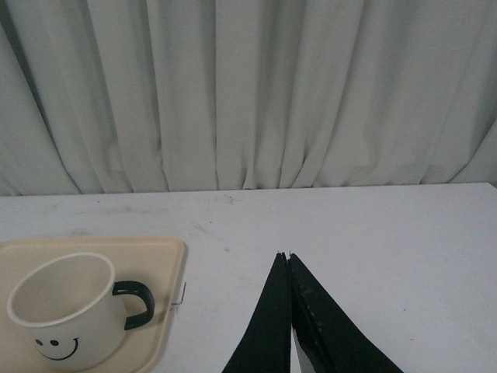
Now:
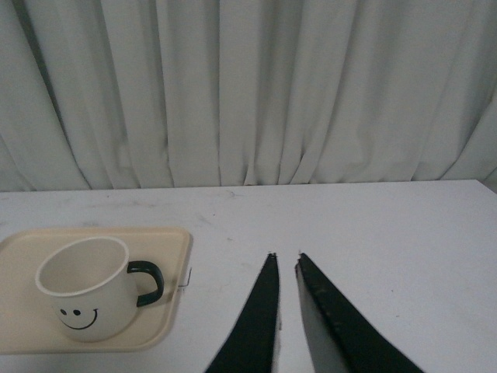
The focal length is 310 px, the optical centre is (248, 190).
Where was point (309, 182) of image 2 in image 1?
[312, 185]
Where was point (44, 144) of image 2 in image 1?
[29, 146]
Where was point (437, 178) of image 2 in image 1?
[447, 181]
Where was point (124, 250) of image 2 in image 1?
[110, 269]
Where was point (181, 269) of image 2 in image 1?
[174, 284]
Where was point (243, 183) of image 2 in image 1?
[242, 187]
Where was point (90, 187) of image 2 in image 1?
[80, 191]
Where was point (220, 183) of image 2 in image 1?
[217, 187]
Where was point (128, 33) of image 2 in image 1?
[115, 27]
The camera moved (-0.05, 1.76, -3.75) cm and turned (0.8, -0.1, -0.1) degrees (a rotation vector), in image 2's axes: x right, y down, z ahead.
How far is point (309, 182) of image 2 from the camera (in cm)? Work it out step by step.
Same point in image 1: (312, 185)
Lens distortion: small
With the camera's turn undone = (312, 185) rotated by (-0.8, 0.1, 0.1) degrees = (313, 189)
Disparity in y = 189 - 182 = 7 px, too small to triangulate
Depth ≈ 67.4 cm
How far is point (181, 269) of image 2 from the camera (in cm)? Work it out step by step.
Same point in image 1: (174, 284)
Lens distortion: small
With the camera's turn undone = (174, 284) rotated by (-0.8, 0.1, 0.1) degrees = (174, 289)
Disparity in y = 289 - 269 = 20 px
Pixels from centre = 289 - 190 = 99 px
Depth = (focal length * move down - pixels from centre * move ahead) / disparity = (310 * 1.76 - 99 * (-3.75)) / 20 = (545.6 - (-371.25)) / 20 = 916.85 / 20 = 45.8 cm
